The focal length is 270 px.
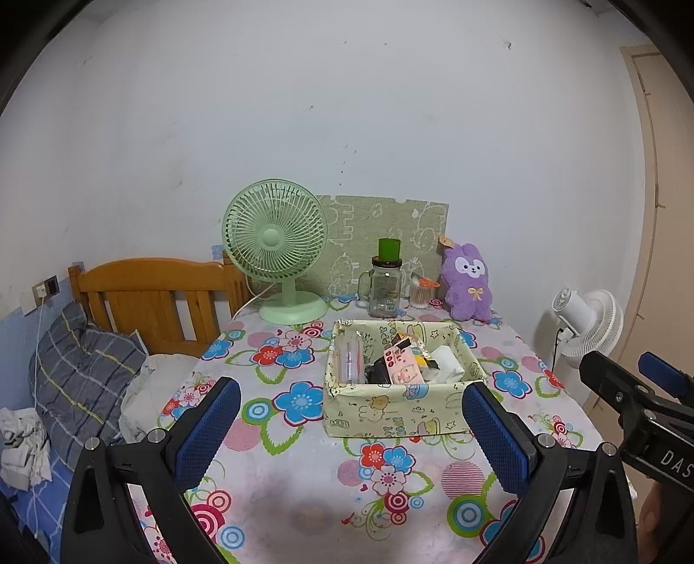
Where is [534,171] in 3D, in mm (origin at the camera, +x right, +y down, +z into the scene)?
(578, -414, 613)

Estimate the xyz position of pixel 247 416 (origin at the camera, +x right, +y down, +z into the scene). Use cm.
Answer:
(-14.8, 16.3, 34.1)

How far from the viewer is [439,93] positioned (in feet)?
1.770

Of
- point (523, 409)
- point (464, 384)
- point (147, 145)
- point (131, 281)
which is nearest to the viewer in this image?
point (464, 384)

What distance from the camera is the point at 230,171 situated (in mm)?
627

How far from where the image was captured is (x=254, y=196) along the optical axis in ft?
1.492

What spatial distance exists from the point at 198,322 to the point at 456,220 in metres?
0.855

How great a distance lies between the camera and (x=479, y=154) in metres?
0.608

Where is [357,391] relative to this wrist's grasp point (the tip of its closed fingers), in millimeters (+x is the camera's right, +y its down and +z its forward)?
(8, 58, 141)

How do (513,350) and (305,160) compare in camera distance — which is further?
(305,160)

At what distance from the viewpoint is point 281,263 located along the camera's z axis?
516mm

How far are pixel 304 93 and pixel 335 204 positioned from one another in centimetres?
33.6

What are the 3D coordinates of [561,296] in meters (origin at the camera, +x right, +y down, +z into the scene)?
(0.679, -0.022, 0.658)

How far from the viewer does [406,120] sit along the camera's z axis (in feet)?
1.903

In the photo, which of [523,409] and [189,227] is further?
[189,227]

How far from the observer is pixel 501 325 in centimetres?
61.5

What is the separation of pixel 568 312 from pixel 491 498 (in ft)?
2.238

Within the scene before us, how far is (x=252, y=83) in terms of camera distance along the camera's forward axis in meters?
0.521

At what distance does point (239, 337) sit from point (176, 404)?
22.2 centimetres

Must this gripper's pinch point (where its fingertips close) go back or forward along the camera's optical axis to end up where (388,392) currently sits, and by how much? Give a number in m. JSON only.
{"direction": "forward", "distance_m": 0.144}

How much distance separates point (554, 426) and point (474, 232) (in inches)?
22.55

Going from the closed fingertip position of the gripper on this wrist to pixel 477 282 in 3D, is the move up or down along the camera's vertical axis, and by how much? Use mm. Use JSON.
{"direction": "up", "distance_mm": 88}

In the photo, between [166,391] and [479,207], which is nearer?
[166,391]

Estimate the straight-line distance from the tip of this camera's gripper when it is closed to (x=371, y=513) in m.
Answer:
0.207

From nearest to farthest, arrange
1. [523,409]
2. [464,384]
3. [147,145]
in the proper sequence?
[464,384], [523,409], [147,145]

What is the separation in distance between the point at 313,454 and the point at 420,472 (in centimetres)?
13.3

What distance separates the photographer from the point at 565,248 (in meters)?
0.706
